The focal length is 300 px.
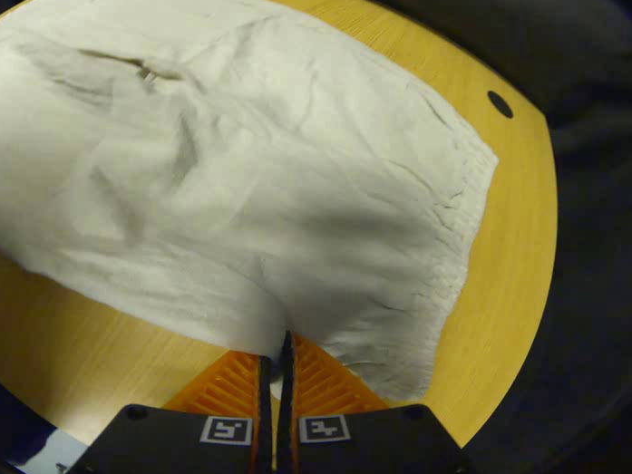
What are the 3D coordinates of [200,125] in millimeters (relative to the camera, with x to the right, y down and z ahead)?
(-79, -89, 178)

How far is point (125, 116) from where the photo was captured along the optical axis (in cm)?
16.3

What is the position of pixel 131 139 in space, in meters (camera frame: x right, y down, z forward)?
(-0.125, -0.075, 0.159)

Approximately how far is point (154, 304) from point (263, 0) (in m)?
0.404

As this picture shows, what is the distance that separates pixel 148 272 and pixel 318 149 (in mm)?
149

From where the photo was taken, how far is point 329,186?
0.194 meters

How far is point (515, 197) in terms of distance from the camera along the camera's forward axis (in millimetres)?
267

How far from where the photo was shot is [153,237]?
15.4 cm

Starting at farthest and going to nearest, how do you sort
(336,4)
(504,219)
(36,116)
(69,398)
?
(336,4) > (504,219) > (36,116) > (69,398)

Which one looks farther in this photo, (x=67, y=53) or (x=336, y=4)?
(x=336, y=4)

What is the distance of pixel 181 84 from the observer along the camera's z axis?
0.182 meters

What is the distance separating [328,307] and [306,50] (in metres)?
0.269

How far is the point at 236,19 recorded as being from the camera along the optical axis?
8.90 inches

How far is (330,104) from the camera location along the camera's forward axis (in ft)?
0.729

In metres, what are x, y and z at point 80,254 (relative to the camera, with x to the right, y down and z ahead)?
(-0.143, 0.015, 0.135)

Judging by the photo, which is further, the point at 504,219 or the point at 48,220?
the point at 504,219

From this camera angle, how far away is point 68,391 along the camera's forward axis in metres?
0.115

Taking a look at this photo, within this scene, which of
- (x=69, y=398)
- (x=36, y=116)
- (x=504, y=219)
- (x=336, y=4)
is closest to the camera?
(x=69, y=398)

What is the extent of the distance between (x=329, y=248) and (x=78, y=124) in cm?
21.7

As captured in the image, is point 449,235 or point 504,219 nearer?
point 449,235

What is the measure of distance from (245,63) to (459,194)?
23.3 cm

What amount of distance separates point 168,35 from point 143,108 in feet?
0.410

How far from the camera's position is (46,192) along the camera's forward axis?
0.134 meters
